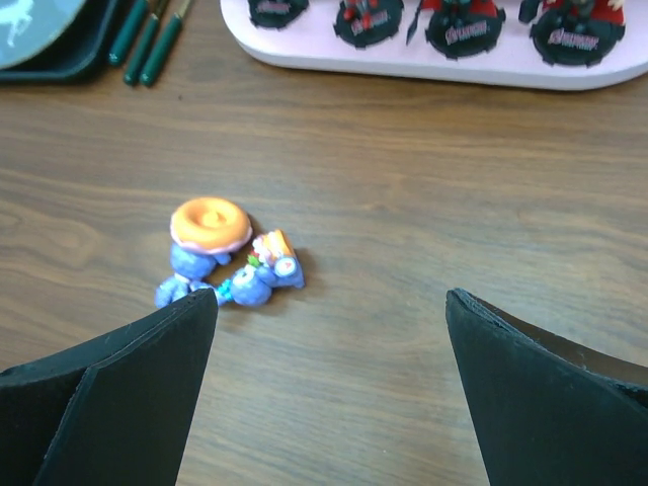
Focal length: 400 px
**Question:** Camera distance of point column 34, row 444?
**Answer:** The camera is 6.1 cm from point column 34, row 444.

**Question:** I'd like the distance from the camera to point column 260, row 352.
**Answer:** The camera is 30.4 cm from point column 260, row 352.

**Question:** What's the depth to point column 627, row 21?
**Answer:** About 27.5 cm from the camera.

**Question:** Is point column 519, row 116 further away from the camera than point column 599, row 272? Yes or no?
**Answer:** yes

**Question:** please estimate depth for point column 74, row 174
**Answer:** About 39.9 cm.

